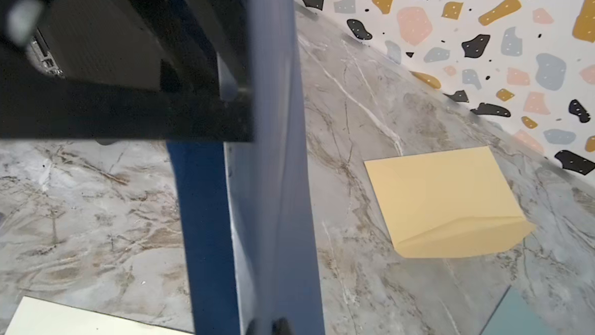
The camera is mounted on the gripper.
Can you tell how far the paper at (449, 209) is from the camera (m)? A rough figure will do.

0.45 metres.

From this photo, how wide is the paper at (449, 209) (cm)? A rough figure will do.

14 centimetres.

